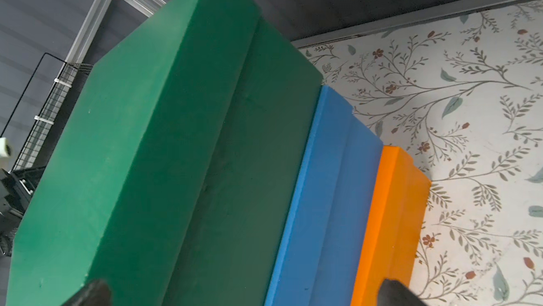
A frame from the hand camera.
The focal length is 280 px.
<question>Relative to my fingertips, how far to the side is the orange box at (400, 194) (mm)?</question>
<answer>161 to the right</answer>
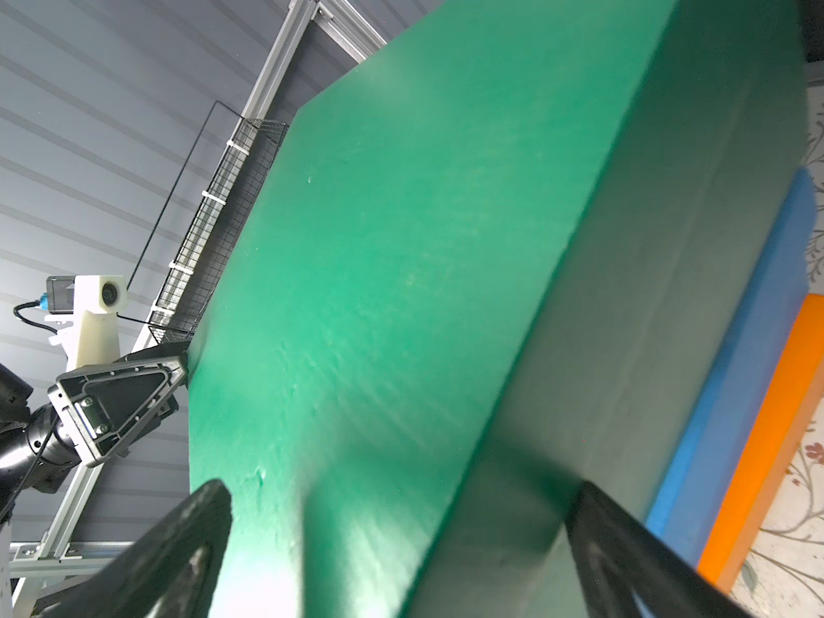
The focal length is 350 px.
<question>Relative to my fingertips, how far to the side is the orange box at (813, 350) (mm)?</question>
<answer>235 to the right</answer>
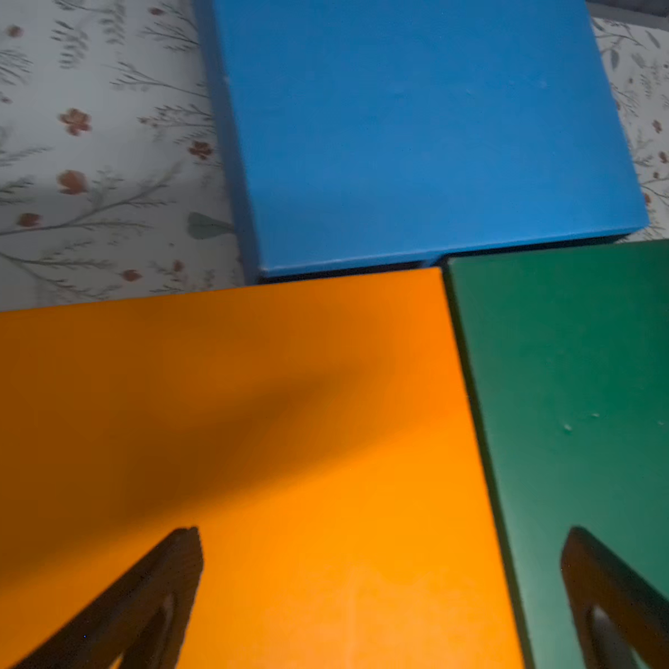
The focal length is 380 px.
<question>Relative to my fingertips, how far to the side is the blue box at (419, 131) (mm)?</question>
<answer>22 to the right</answer>
